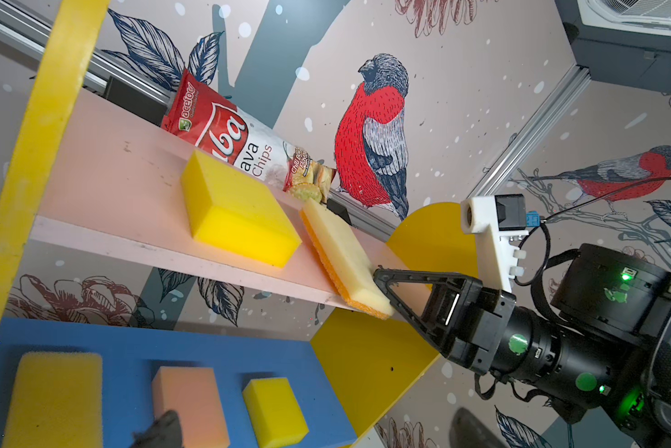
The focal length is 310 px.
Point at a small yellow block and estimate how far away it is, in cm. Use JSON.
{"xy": [281, 428], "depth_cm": 41.7}
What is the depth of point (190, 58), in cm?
41.3
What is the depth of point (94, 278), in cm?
51.4
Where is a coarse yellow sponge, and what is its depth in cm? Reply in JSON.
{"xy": [53, 432], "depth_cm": 27.4}
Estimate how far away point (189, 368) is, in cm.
40.5
